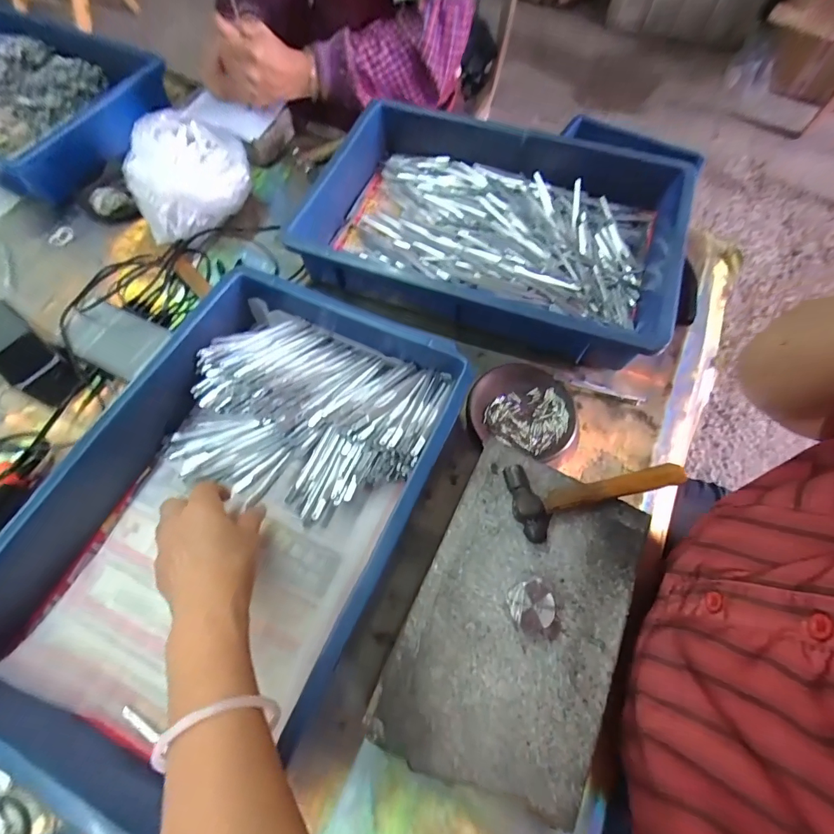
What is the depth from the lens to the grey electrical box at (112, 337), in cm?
48.2
